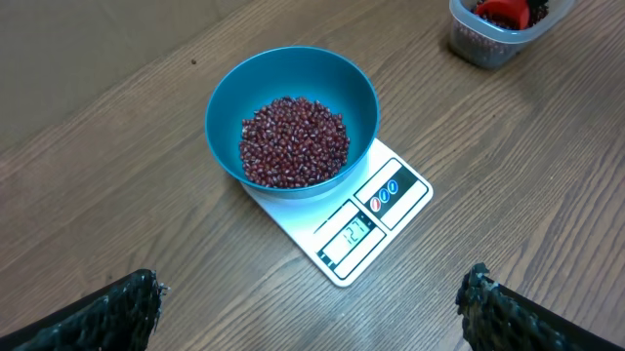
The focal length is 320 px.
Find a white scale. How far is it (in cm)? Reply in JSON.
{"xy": [344, 223], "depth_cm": 33.6}
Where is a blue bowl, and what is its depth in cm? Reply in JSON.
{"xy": [291, 71], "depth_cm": 35.8}
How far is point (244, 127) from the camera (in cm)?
35.9
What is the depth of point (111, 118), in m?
0.442
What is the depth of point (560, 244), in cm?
33.3
